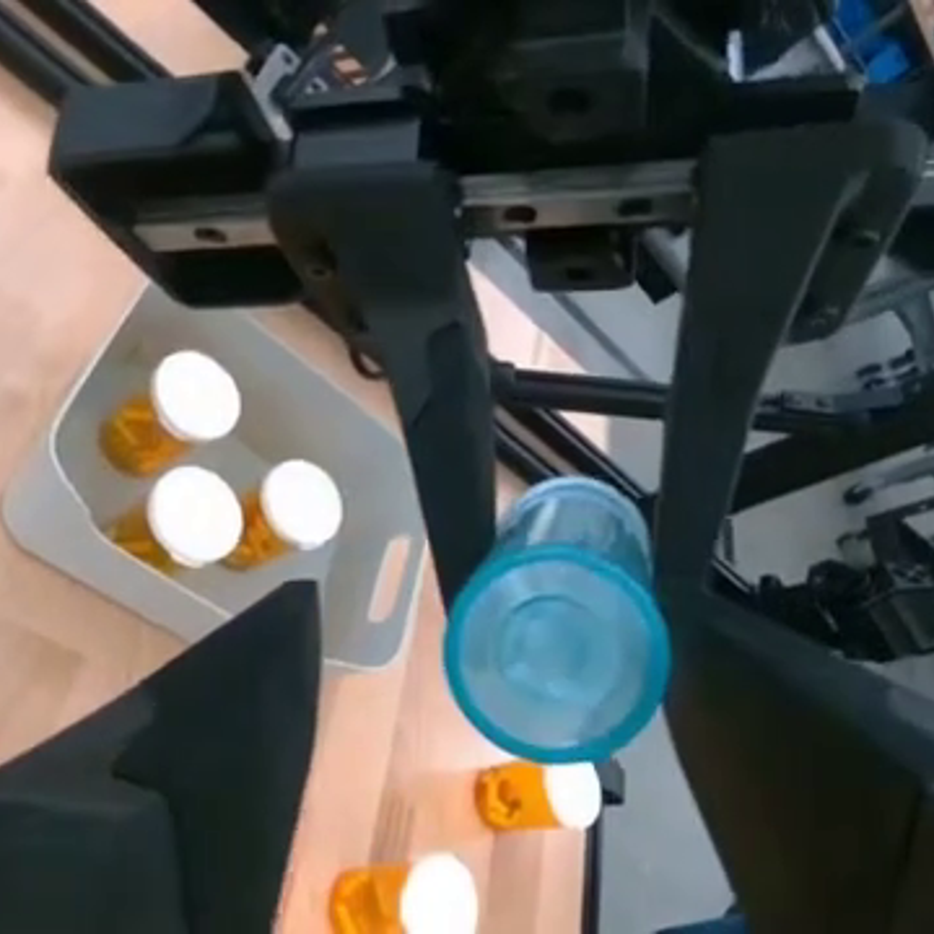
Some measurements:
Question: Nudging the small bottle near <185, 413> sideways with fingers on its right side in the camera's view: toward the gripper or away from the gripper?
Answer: away from the gripper

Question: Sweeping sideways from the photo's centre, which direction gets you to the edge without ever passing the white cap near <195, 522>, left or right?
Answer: right

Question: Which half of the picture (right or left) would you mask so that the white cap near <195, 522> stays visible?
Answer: right

